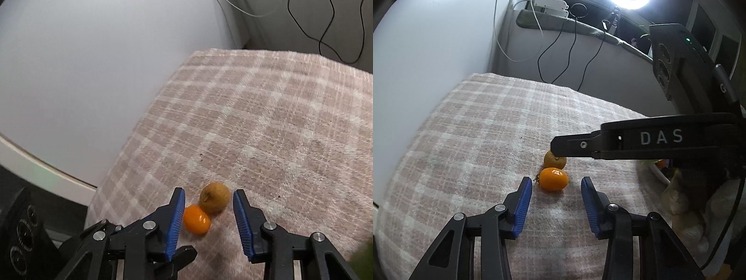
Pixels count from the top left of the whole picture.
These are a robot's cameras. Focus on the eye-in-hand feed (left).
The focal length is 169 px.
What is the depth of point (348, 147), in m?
0.115
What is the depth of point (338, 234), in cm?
9.1
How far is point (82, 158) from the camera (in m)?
0.238
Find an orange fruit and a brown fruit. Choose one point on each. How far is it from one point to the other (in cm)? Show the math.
Orange fruit: at (195, 220), depth ≈ 13.6 cm
Brown fruit: at (214, 201), depth ≈ 13.7 cm
Difference across the image ≈ 2.3 cm
Depth difference = 13.7 − 13.6 = 0.1 cm
Total distance = √(difference across the image² + depth difference²) = √(2.3² + 0.1²) = 2.3 cm
